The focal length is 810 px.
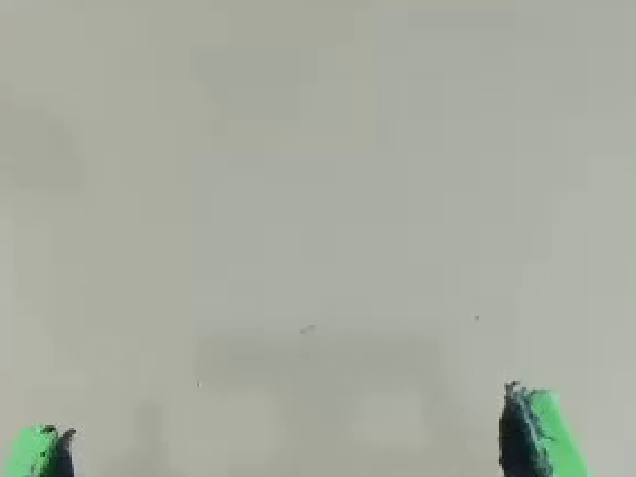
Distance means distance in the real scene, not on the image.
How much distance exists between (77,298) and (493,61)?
17.1cm

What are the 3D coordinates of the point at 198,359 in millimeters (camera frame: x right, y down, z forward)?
(-39, 39, 259)

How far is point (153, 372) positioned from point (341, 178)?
91 millimetres

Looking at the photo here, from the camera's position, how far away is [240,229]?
10.48 inches

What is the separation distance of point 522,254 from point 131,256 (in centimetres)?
13.7

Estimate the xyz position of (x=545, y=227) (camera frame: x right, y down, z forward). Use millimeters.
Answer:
(83, -4, 288)

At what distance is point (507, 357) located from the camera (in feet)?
0.92

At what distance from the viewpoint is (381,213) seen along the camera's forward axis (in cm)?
27.6

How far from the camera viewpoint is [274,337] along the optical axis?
0.27m

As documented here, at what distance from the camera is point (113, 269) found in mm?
256

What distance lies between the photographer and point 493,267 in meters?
0.28

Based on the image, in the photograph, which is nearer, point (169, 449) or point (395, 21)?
point (169, 449)

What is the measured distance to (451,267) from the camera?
0.28 metres

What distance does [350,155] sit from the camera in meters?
0.28

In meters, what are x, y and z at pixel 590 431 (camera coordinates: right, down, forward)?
(0.101, 0.072, 0.284)

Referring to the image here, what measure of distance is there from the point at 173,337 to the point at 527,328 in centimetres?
12.4

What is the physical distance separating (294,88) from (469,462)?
0.14 meters

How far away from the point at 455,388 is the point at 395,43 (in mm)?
124

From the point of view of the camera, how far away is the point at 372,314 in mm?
272

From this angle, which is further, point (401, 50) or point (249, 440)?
point (401, 50)

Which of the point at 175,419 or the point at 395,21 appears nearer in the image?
the point at 175,419
